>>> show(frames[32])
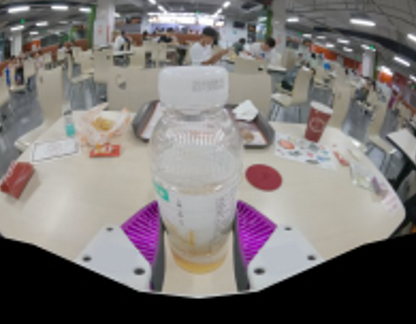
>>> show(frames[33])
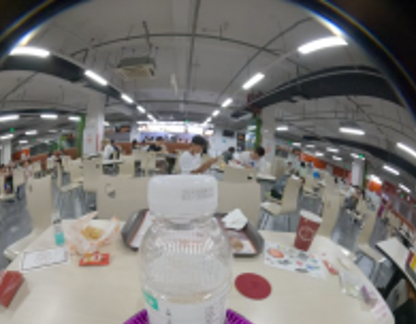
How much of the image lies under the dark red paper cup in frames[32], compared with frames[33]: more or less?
More
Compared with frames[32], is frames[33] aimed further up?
Yes
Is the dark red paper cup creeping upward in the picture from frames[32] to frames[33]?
No
